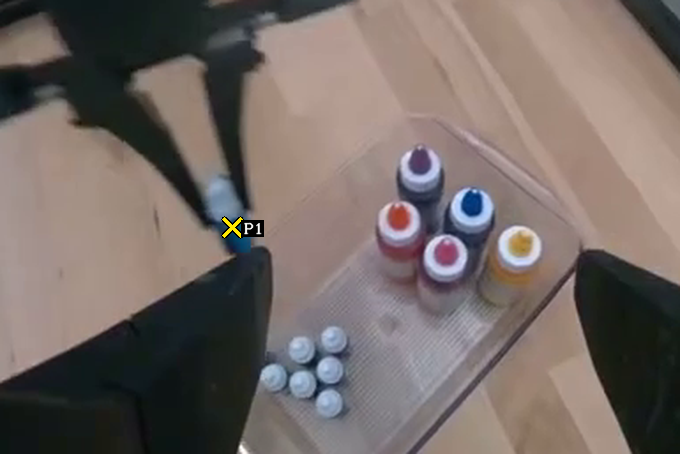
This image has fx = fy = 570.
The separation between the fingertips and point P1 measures 18.8 cm.
